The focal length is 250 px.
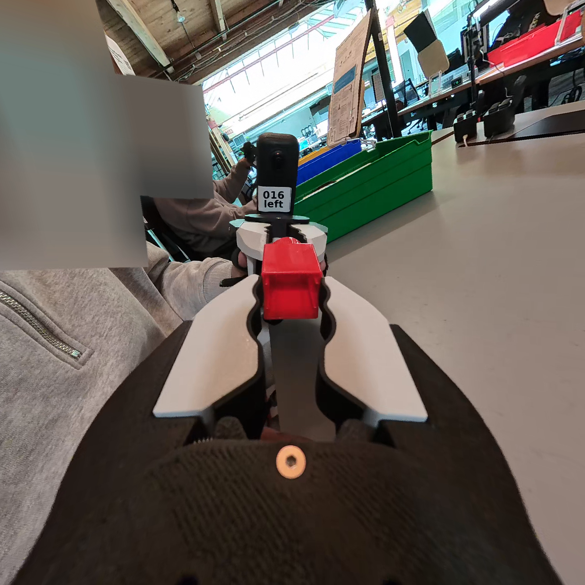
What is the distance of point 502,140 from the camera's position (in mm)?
536

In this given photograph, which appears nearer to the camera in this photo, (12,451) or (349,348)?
(349,348)

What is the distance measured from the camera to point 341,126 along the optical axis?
4.012 ft

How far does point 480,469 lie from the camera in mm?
54

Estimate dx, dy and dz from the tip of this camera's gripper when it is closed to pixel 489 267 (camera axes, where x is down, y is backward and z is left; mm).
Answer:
(-19, -106, -202)

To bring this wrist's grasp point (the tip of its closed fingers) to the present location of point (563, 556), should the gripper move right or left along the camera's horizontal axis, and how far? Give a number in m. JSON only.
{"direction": "right", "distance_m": 0.113}

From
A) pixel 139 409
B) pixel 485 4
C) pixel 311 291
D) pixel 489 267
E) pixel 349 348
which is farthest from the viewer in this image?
pixel 485 4

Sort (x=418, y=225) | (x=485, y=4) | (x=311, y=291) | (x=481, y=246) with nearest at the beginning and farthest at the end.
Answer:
(x=311, y=291) < (x=481, y=246) < (x=418, y=225) < (x=485, y=4)

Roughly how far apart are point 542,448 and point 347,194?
0.41 metres

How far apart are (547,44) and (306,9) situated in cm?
533.5

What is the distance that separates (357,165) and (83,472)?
0.70 m

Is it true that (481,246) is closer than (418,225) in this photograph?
Yes

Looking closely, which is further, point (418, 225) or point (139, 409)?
point (418, 225)

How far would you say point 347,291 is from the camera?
0.12 m

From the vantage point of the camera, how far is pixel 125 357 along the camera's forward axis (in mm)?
230

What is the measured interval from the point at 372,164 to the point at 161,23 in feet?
19.27

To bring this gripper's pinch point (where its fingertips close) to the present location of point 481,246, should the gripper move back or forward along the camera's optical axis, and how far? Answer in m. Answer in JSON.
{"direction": "forward", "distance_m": 0.138}

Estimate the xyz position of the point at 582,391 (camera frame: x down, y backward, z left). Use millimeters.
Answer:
(57, -141, -167)

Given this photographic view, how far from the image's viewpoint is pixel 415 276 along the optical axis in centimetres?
29.3

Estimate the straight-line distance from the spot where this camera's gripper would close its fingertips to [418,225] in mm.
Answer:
334

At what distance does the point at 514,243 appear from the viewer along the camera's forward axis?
262mm

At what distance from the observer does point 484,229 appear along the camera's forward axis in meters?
0.31

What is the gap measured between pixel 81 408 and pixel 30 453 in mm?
37

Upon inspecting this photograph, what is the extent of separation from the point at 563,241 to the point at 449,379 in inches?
10.88

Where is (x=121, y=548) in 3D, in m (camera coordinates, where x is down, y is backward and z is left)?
(0.041, -0.040, 0.028)

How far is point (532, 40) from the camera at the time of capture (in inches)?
57.09

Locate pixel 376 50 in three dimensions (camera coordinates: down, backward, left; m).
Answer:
(-1.310, -1.328, -0.453)
